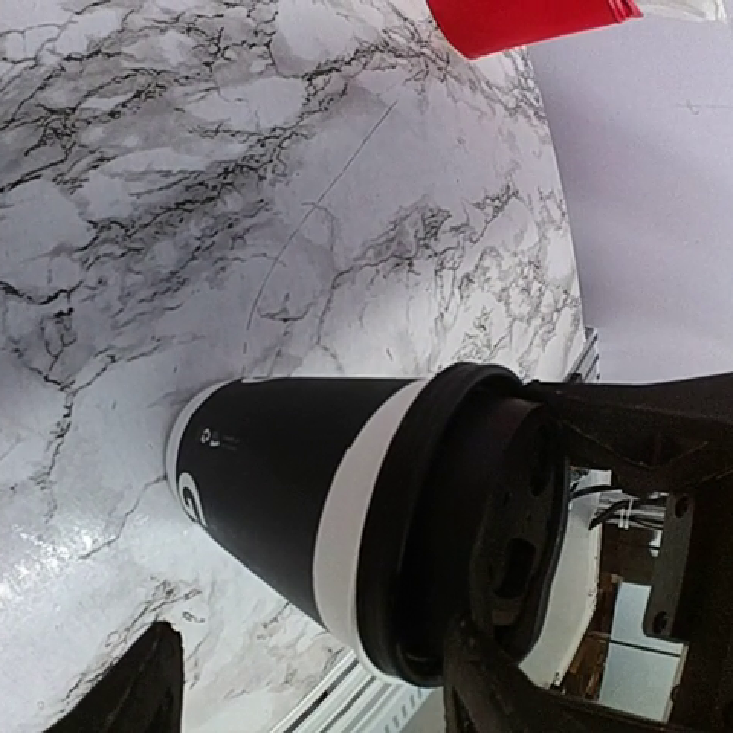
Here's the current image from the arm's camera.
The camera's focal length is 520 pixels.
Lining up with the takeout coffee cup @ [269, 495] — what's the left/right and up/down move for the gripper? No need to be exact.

11 millimetres to the left, 5 millimetres up

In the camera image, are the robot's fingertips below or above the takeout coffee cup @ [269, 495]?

Below

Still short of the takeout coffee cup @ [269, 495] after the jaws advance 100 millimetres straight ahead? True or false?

False

